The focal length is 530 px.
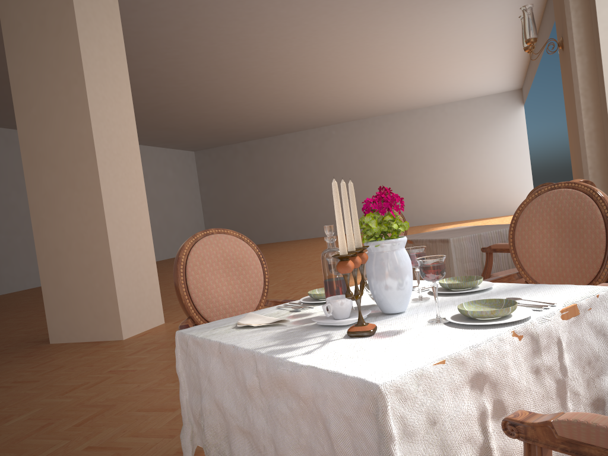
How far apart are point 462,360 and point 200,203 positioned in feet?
68.3

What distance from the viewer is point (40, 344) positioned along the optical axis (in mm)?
5238

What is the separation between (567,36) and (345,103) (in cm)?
1208

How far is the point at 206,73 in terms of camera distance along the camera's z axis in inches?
418

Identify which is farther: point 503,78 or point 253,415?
point 503,78

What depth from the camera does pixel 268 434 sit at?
1051mm

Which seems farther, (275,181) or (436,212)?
(275,181)

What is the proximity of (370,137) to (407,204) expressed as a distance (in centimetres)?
272

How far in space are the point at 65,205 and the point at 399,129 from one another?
14825 mm

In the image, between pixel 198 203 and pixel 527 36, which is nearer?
pixel 527 36

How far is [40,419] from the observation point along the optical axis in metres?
2.93

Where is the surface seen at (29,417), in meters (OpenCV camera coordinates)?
(-1.56, 1.04, 3.00)

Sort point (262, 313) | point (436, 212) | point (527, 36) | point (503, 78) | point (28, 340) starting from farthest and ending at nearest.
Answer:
point (436, 212)
point (503, 78)
point (28, 340)
point (527, 36)
point (262, 313)

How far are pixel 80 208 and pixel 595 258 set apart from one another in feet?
14.6

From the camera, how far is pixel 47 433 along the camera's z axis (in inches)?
106

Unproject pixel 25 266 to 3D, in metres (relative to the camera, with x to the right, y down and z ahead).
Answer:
(-6.90, 0.81, 13.06)

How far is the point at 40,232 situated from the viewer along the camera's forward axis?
16.8 feet

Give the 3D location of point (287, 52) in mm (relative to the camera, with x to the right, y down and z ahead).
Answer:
(-319, -3432, 9935)

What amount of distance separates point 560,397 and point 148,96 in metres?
11.9

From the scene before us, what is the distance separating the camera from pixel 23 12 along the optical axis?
4.98 m

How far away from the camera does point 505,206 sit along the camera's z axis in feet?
56.9

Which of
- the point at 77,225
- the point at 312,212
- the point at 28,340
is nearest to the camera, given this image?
the point at 77,225

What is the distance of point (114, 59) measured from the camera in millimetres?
5237
